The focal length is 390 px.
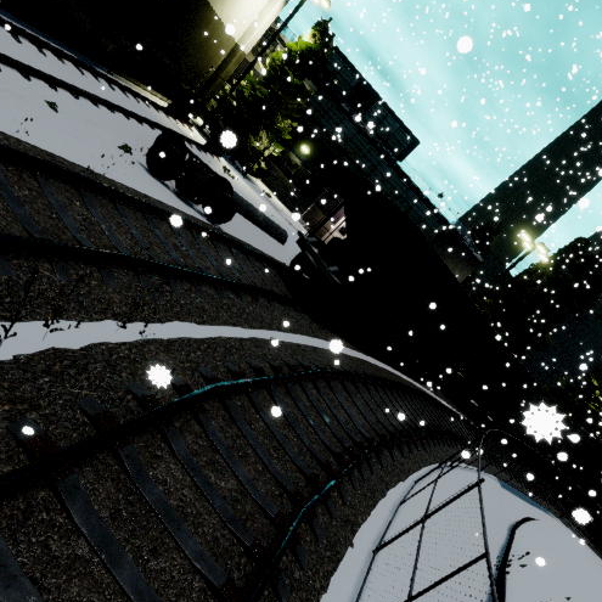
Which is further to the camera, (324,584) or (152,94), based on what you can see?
(152,94)

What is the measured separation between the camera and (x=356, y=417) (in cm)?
951

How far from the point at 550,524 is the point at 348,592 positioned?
62.0 feet

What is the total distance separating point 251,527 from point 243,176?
22.3 meters

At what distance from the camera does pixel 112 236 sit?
23.1 feet

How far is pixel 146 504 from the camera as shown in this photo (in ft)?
12.3

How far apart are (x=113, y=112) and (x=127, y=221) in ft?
22.5

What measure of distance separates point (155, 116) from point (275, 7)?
40.4 feet

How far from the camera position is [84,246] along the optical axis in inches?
239

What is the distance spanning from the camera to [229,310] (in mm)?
8557

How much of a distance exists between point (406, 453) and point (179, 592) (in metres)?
8.32

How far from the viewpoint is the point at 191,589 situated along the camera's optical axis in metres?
3.42

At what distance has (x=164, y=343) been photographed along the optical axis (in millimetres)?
6032

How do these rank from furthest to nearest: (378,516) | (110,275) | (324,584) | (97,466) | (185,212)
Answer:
(185,212) > (378,516) > (110,275) > (324,584) > (97,466)

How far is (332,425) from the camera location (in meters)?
8.17

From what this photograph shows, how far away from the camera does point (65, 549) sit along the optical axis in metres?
2.97

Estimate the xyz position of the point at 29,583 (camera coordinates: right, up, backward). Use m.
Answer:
(-1.88, -1.97, -2.64)

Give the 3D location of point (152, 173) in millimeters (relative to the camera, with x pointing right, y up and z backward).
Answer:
(-4251, 3629, -11609)

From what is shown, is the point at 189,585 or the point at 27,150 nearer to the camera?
the point at 189,585

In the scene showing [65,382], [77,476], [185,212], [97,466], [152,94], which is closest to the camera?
[77,476]

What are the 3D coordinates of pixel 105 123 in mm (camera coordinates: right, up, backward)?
(-5568, 5019, -11631)

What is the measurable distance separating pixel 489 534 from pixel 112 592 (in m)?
11.9

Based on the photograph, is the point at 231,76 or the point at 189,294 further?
the point at 231,76
